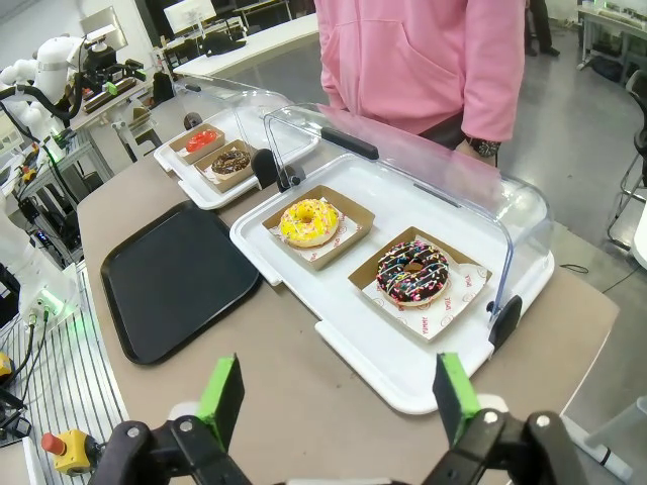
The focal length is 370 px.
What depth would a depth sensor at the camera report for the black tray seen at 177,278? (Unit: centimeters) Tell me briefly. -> Estimated at 59.8 centimetres.
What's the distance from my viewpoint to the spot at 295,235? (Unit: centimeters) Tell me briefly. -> Around 55.1 centimetres.
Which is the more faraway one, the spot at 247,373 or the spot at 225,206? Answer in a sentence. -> The spot at 225,206 is deeper.
